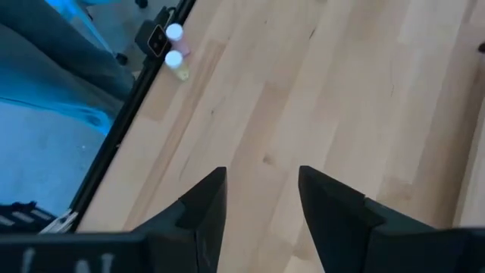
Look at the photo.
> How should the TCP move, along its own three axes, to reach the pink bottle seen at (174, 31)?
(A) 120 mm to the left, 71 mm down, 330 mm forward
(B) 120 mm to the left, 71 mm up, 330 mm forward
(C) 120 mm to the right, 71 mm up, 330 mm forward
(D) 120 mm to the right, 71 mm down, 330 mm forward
B
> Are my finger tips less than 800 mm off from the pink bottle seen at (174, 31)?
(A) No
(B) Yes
B
